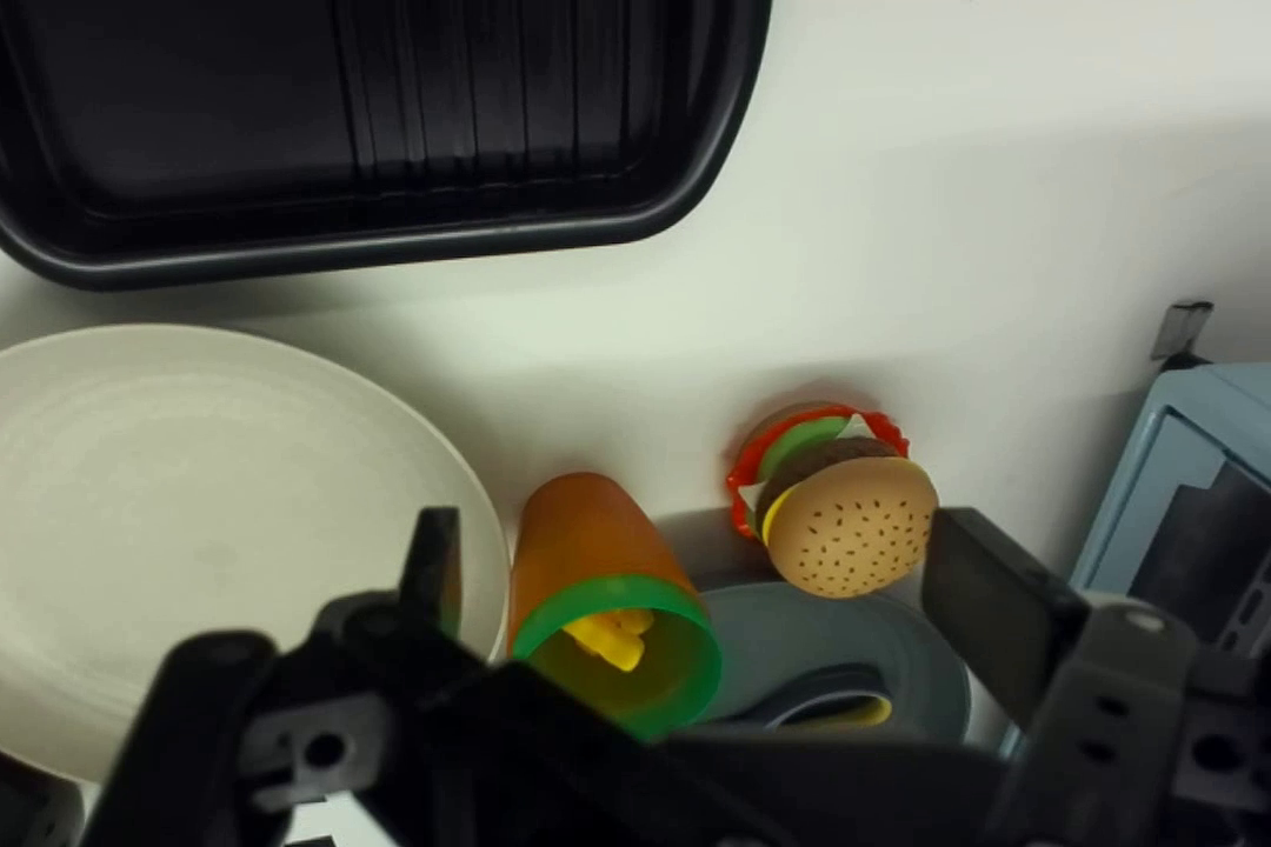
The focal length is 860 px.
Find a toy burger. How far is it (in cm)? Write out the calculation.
Position in the image: (833, 495)
Endpoints: (763, 421), (907, 573)
Size in the image = √((907 - 763)² + (573 - 421)²) = 209 px
Physical size ≈ 8.1 cm
Depth = focal length × physical size / size in the image = 860 × 8.1 / 209 = 33.3 cm
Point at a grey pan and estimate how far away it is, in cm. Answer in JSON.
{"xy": [792, 633], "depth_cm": 43.3}
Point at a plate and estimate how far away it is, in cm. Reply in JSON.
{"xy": [154, 480], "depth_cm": 35.1}
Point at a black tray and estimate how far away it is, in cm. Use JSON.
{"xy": [174, 142], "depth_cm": 28.6}
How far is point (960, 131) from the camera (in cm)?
31.0
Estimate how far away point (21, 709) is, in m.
0.39
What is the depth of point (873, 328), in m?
0.35
